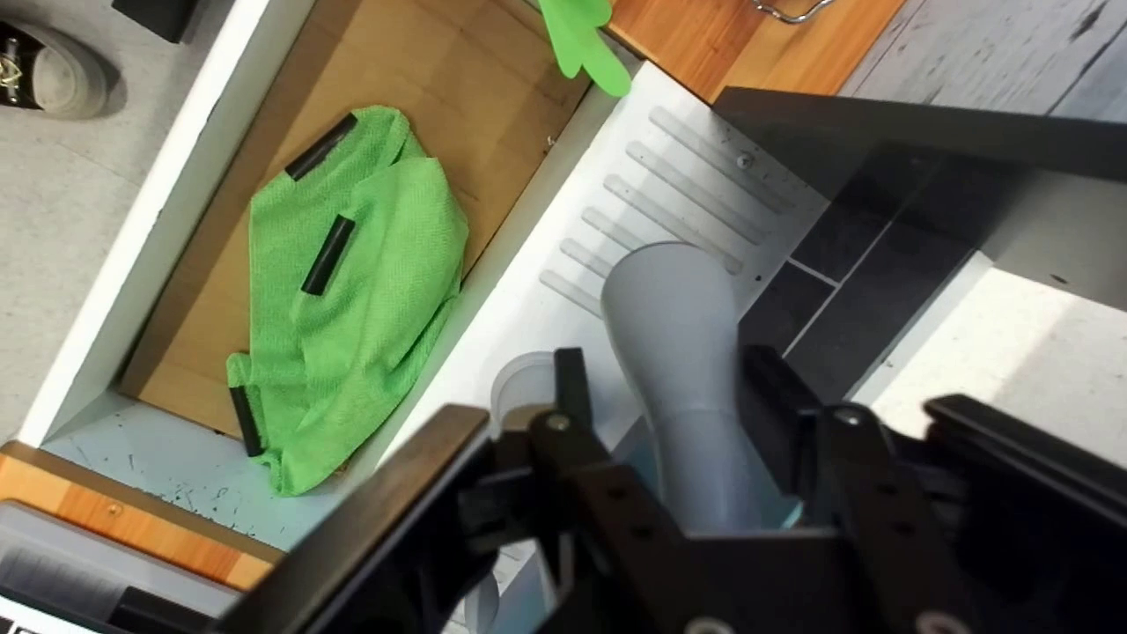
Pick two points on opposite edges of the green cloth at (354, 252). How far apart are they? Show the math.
Real size ≈ 22.8 cm
Edge pixels: (320, 482), (376, 106)
Apparent size = √((376 − 320)² + (482 − 106)²) = 380 px
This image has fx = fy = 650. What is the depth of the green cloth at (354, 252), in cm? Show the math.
Distance from the camera = focal length × real size / apparent size = 650 × 22.8 / 380 = 39.0 cm
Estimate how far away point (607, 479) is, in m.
0.10
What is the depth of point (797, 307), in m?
0.30
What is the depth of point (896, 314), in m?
0.24
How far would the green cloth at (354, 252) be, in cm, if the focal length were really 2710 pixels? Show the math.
Distance from the camera = focal length × real size / apparent size = 2710 × 22.8 / 380 = 162.6 cm
